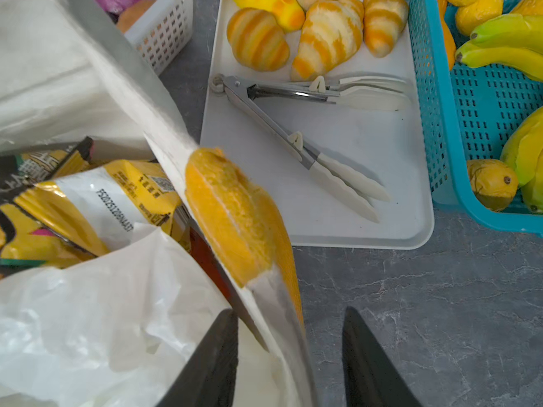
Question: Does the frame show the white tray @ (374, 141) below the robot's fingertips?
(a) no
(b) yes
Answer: a

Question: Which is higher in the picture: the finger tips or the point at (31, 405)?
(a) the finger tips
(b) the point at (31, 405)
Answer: a

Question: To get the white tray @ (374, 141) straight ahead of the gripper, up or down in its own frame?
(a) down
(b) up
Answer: a

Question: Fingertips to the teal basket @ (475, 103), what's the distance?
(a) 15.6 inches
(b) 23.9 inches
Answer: a

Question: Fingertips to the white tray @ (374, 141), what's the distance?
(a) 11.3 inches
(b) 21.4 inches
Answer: a

